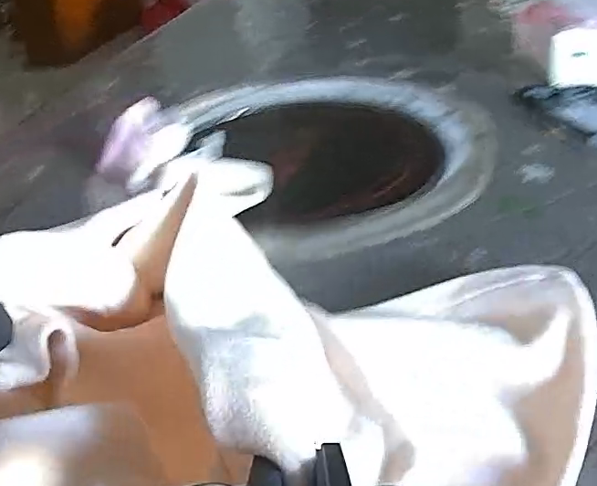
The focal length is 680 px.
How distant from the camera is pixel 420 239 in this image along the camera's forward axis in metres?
0.401

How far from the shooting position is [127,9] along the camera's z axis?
3.701 m

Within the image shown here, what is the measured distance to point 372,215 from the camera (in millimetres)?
432

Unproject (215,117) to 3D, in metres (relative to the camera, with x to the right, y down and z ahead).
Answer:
(-0.074, -0.114, 0.605)

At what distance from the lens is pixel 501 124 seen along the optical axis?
0.527 m

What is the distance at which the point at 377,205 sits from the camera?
0.444 metres

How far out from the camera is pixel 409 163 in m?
0.491

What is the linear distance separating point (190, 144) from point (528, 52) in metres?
0.351

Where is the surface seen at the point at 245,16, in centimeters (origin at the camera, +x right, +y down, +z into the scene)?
(-7.4, -31.6, 91.1)

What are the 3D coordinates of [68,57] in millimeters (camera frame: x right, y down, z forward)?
(-1193, -986, 3325)

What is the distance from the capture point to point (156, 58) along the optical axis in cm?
80.1

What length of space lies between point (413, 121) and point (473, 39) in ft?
0.779

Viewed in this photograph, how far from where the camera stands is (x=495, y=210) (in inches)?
16.46

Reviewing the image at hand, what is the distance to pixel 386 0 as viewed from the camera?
2.995ft
